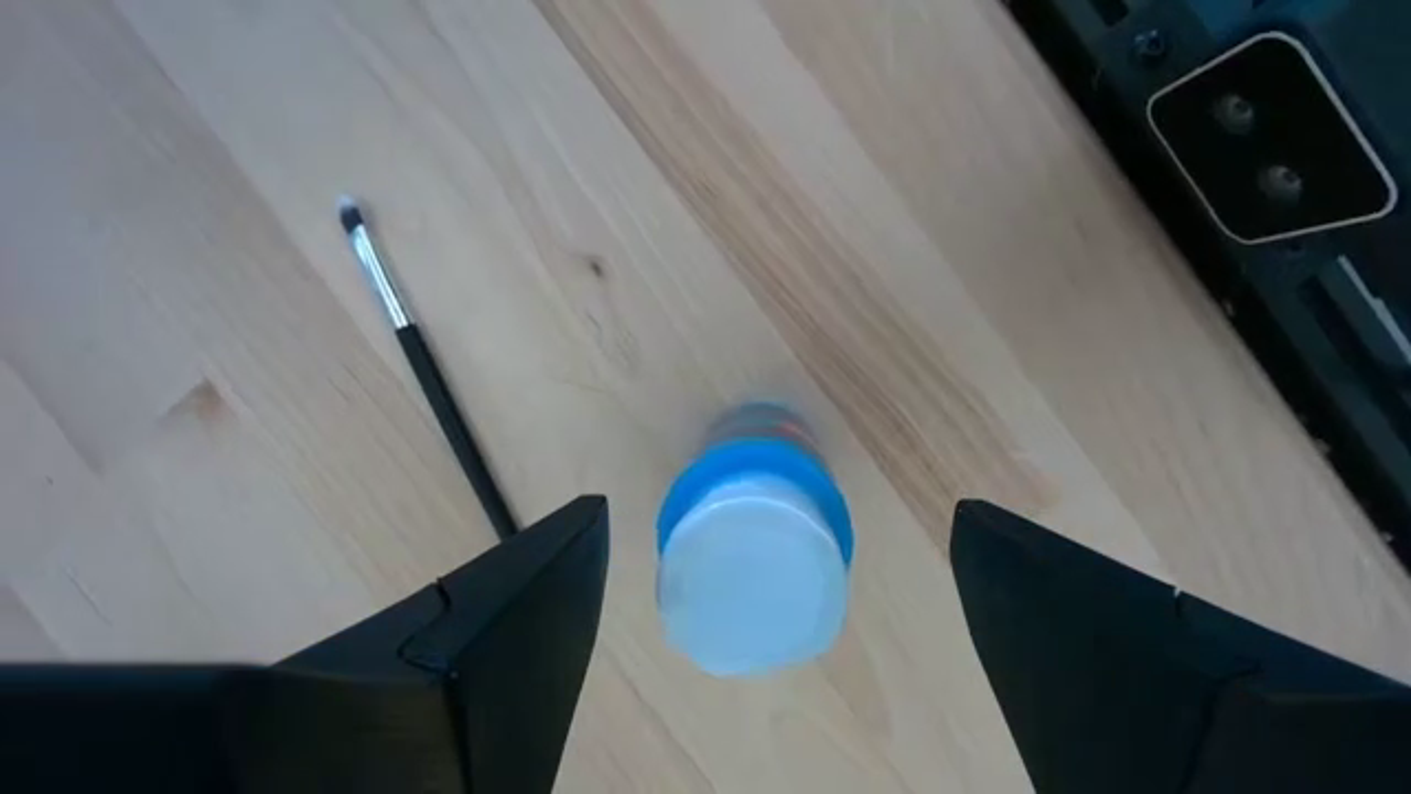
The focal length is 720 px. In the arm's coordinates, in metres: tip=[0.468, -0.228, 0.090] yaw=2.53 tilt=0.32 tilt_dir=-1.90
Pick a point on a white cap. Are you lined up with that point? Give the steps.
White cap: pixel (752, 576)
Spot straight below the gripper: (778, 528)
Gap right in the image ≈ -0.003 m
Gap up in the image ≈ -0.005 m
Image right, in the arm's axes = (cos(yaw), sin(yaw)) = (cos(2.53), sin(2.53)) = (-0.819, 0.574)
Image up, in the arm's axes = (-sin(yaw), cos(yaw)) = (-0.574, -0.819)
Move = gap right × image right + gap up × image up = -0.003 × (-0.819, 0.574) + (-0.005) × (-0.574, -0.819) = (0.005, 0.002) m
Goal = tip + move = (0.468, -0.228) + (0.005, 0.002) = (0.473, -0.226) m
Length of the move = √(0.005² + 0.002²) = 0.005 m
Lined up (within 0.02 m)? 0.005 < 0.02, so yes
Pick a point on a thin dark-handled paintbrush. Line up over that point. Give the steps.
Thin dark-handled paintbrush: pixel (349, 217)
Spot straight below the gripper: (778, 528)
Gap right in the image ≈ -0.119 m
Gap up in the image ≈ 0.067 m
Image right, in the arm's axes = (cos(yaw), sin(yaw)) = (cos(2.53), sin(2.53)) = (-0.819, 0.574)
Image up, in the arm's axes = (-sin(yaw), cos(yaw)) = (-0.574, -0.819)
Move = gap right × image right + gap up × image up = -0.119 × (-0.819, 0.574) + 0.067 × (-0.574, -0.819) = (0.059, -0.123) m
Goal = tip + move = (0.468, -0.228) + (0.059, -0.123) = (0.527, -0.351) m
Length of the move = √(0.059² + (-0.123)²) = 0.136 m
Already lined up (within 0.02 m)? 0.136 ≥ 0.02, so no
